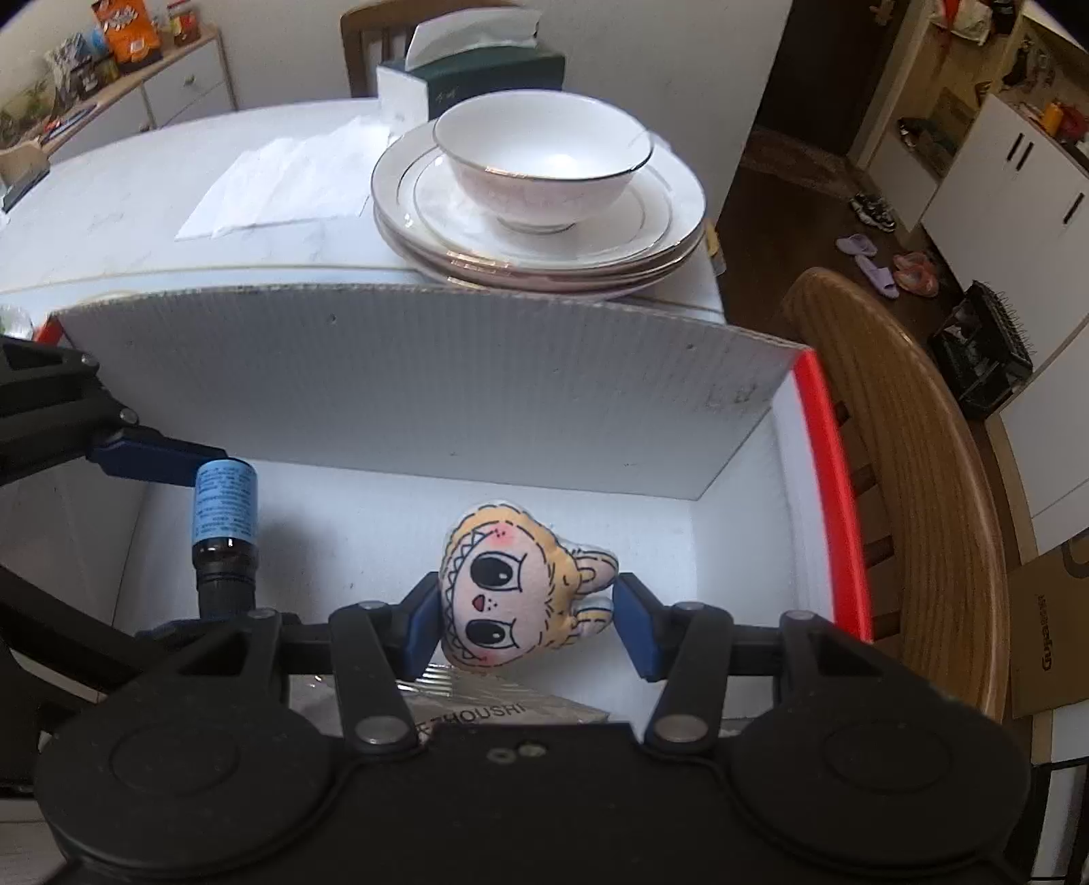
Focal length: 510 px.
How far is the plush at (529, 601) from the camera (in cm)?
13.6
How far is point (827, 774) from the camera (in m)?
0.043
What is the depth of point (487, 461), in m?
0.207
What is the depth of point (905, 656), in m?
0.232
